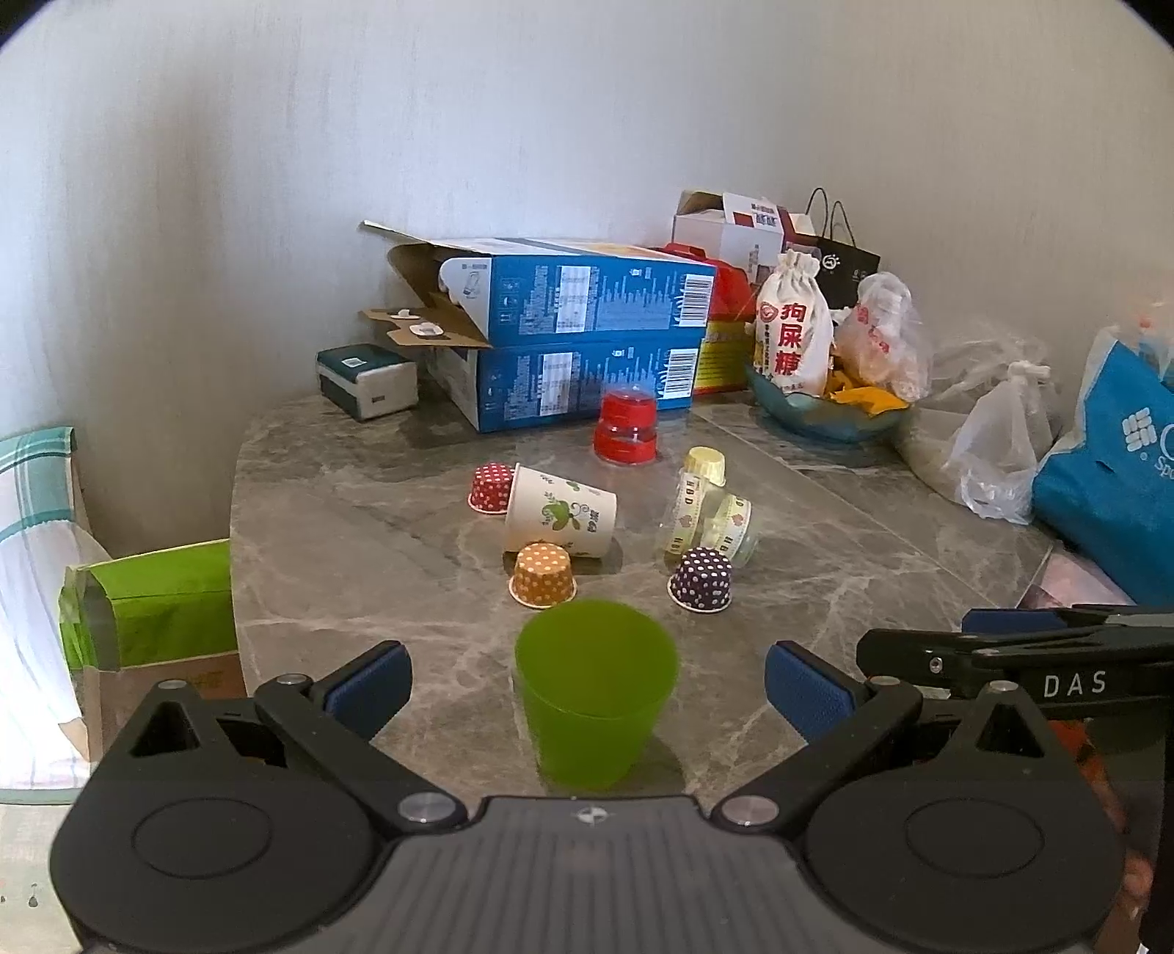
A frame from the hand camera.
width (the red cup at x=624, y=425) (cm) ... 6
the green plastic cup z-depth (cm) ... 25
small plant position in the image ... no small plant in view
